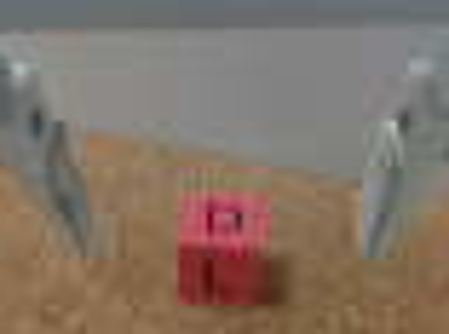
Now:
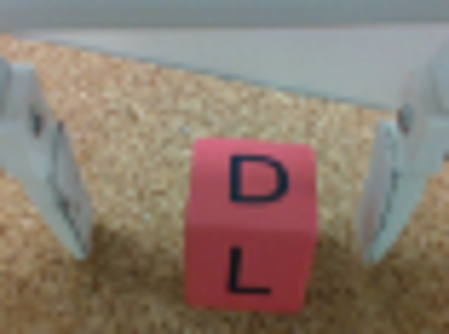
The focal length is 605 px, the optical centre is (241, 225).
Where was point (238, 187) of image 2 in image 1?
[212, 222]
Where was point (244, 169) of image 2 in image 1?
[216, 212]
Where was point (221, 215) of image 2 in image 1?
[199, 236]
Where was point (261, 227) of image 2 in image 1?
[224, 243]
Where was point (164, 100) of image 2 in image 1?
[169, 171]
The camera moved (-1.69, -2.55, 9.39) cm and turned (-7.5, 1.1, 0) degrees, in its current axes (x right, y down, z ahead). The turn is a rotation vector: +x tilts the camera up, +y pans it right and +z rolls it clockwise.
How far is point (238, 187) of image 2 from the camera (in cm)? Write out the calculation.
Match in image 1: (212, 222)
Lens distortion: small
Corrected for the turn = (212, 222) rotated by (7.5, -1.1, 0) degrees = (200, 142)
Parallax in y = 142 − 187 = -45 px
Pixels from centre = 142 − 225 = -83 px
Depth = (focal length × move down − pixels from centre × move ahead) ÷ parallax = (605 × (-2.55) − (-83) × 9.39) ÷ (-45) = (-1542.75 − (-779.37)) ÷ (-45) = -763.38 ÷ (-45) = 17.0 cm
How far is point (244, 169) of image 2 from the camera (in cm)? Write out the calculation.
Match in image 1: (216, 212)
Lens distortion: small
Corrected for the turn = (216, 212) rotated by (7.5, -1.1, 0) degrees = (204, 132)
Parallax in x = 204 − 244 = -40 px
Pixels from centre = 204 − 241 = -37 px
Depth = (focal length × move right − pixels from centre × move ahead) ÷ parallax = (605 × (-1.69) − (-37) × 9.39) ÷ (-40) = (-1022.45 − (-347.43)) ÷ (-40) = -675.02 ÷ (-40) = 16.9 cm
